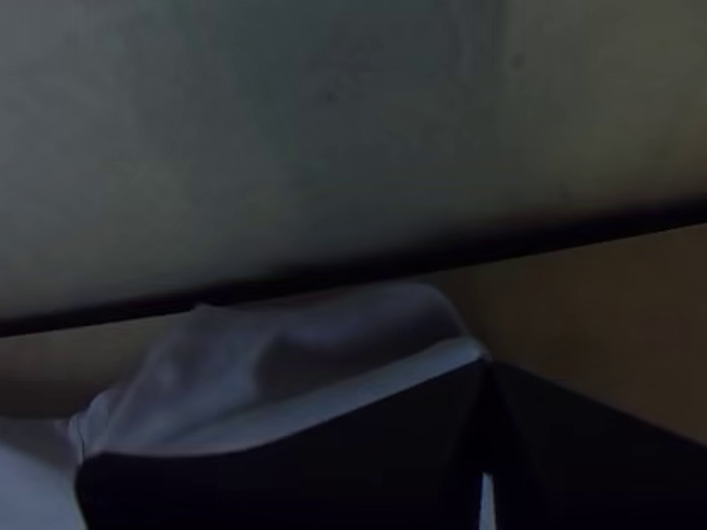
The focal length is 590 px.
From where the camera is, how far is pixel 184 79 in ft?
0.504

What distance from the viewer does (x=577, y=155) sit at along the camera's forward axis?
0.178 meters

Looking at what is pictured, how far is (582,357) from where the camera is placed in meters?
0.192

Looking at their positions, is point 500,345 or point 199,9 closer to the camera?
point 199,9

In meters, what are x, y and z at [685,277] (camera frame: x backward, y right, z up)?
(-0.184, 0.116, -0.006)

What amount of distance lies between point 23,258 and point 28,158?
0.104 meters

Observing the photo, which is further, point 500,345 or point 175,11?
point 500,345

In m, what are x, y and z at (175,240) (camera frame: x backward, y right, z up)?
(-0.246, -0.077, 0.009)

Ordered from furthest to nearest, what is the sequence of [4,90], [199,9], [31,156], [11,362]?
[11,362] > [31,156] > [4,90] > [199,9]

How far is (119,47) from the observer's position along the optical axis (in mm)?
141

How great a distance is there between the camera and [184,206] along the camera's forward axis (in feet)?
0.720

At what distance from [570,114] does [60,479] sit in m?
0.274

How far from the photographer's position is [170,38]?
139mm

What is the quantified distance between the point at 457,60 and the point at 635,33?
4.6cm

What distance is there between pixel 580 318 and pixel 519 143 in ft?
0.222

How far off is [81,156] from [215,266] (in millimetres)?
92

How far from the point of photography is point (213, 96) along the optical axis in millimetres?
160

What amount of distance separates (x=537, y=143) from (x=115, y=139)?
136 millimetres

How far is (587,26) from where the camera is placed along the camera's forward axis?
0.127m

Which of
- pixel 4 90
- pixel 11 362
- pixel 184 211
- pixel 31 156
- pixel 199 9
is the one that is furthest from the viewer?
pixel 11 362

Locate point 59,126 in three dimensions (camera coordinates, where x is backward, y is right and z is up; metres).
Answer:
(-0.173, -0.099, 0.042)

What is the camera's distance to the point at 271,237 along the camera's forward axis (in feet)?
0.781

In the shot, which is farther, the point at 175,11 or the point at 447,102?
the point at 447,102
